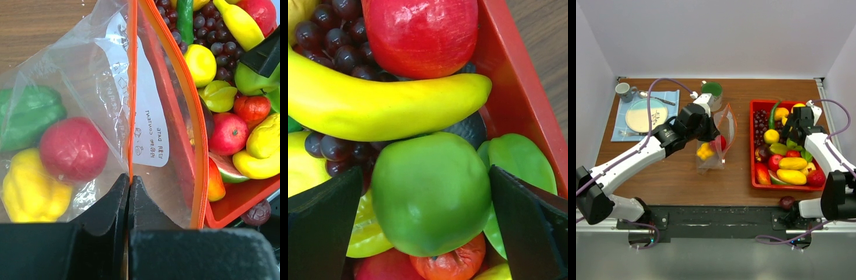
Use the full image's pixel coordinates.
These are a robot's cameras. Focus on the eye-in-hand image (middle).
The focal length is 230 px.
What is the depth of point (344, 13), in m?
0.171
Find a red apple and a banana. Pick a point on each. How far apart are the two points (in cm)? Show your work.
Red apple: pixel (418, 32), depth ≈ 12.7 cm
Banana: pixel (370, 101), depth ≈ 12.1 cm
Difference across the image ≈ 4.7 cm
Depth difference = 12.7 - 12.1 = 0.6 cm
Distance = √(difference across the image² + depth difference²) = √(4.7² + 0.6²) = 4.7 cm
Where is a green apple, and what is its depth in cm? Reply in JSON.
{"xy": [431, 192], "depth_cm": 11.5}
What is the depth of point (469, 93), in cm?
15.4
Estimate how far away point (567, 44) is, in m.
0.221
